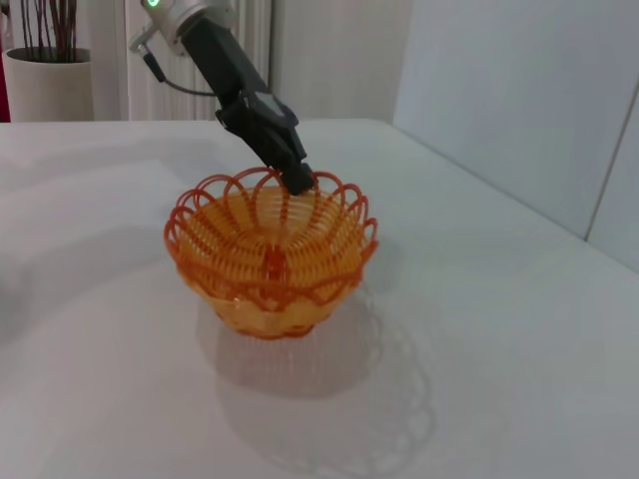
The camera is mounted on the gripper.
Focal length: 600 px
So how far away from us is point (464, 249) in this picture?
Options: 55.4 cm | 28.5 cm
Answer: 55.4 cm
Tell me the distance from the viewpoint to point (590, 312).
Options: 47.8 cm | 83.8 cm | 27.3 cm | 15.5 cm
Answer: 47.8 cm
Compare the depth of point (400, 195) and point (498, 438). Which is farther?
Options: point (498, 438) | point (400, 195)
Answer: point (400, 195)
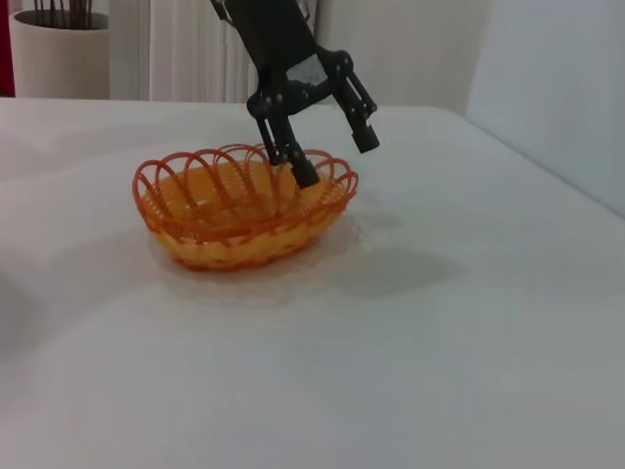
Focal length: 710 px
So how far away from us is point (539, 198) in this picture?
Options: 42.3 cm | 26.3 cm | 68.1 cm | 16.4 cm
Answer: 68.1 cm
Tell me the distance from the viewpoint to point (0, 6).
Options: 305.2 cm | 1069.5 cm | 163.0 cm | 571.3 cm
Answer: 305.2 cm
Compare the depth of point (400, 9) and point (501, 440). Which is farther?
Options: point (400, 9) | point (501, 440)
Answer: point (400, 9)
